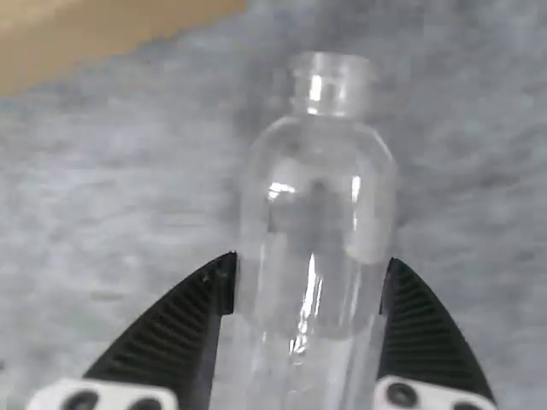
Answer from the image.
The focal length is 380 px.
### How far is it from the point at column 149, row 362 over to the point at column 449, row 49?
[a] 11.7 cm
[b] 4.1 cm
[c] 19.8 cm
[d] 7.0 cm
a

### How far is it from the point at column 530, row 381 over to the point at column 480, row 23?
[a] 13.1 cm
[b] 7.7 cm
a

### How far is it from the point at column 101, row 115 over to the point at column 519, row 118?
[a] 21.6 cm
[b] 13.8 cm
[c] 8.8 cm
b

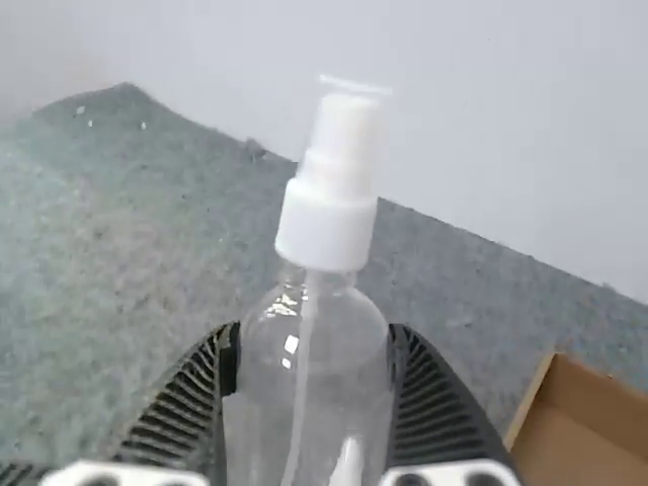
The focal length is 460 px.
### How far is it from the point at column 328, row 200 over to the point at column 489, row 341?
[a] 59.2 cm
[b] 36.1 cm
[c] 97.0 cm
b

### How far is it from the point at column 266, row 25 over to the point at column 62, row 254?
[a] 23.8 cm
[b] 33.4 cm
[c] 16.9 cm
b

### How far is it from the point at column 183, row 158 over to the point at column 460, row 93?
[a] 89.3 cm
[b] 33.9 cm
[c] 20.9 cm
[d] 55.0 cm
b

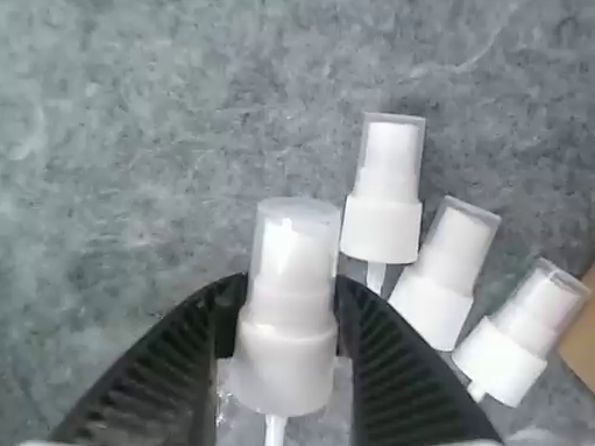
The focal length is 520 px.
### How far is it from the point at column 500, row 398 over to the point at column 267, row 120?
[a] 6.2 cm
[b] 11.5 cm
b

### How far is it from the point at column 113, row 273 over to the point at column 328, row 168?
[a] 4.4 cm
[b] 8.2 cm
b

### How far is it from the point at column 581, row 11 over to the point at column 390, row 220?
[a] 5.1 cm
[b] 8.9 cm
b

